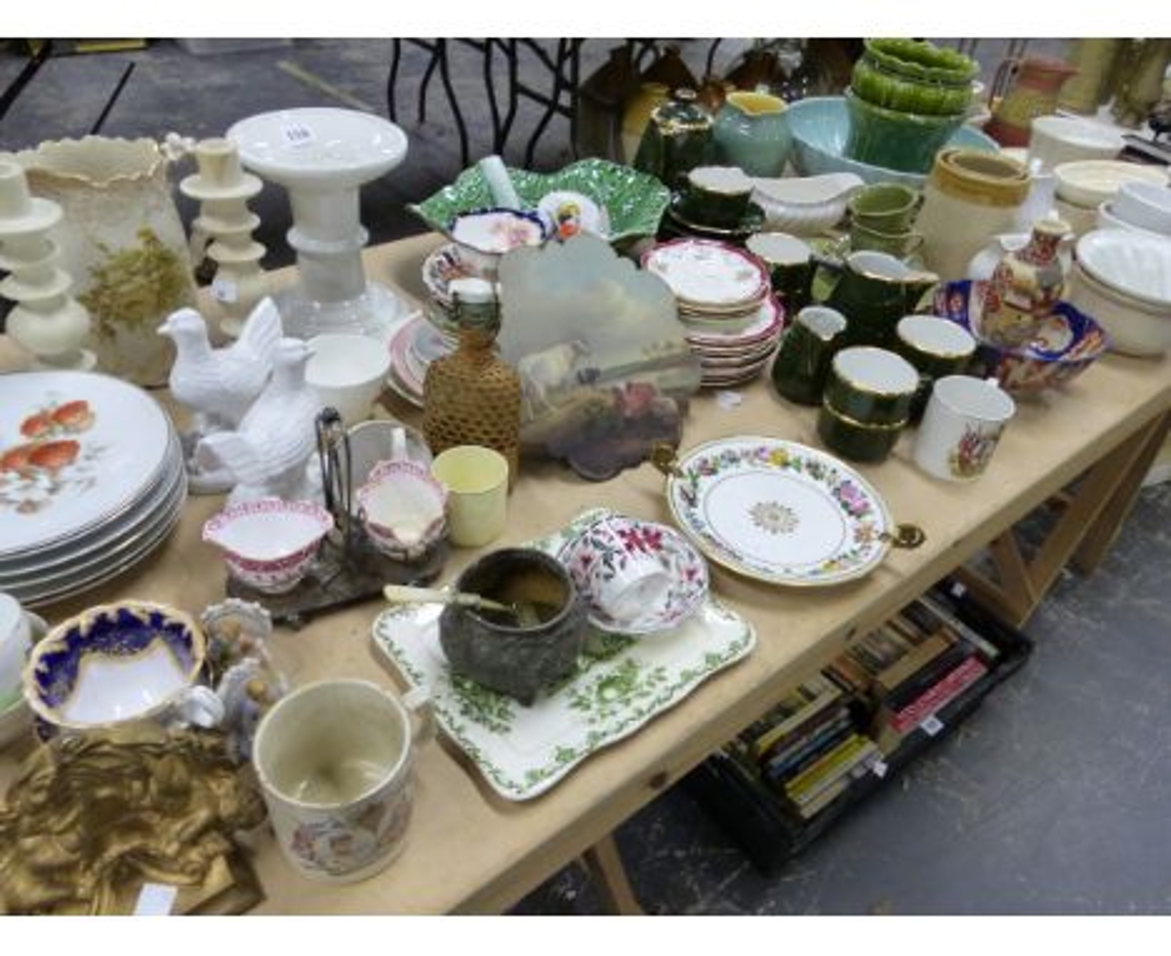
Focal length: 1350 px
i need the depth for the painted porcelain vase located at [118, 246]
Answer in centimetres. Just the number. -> 99.7
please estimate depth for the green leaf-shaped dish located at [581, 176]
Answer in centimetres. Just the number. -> 128.5
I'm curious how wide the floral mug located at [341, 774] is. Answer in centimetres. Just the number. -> 12.0
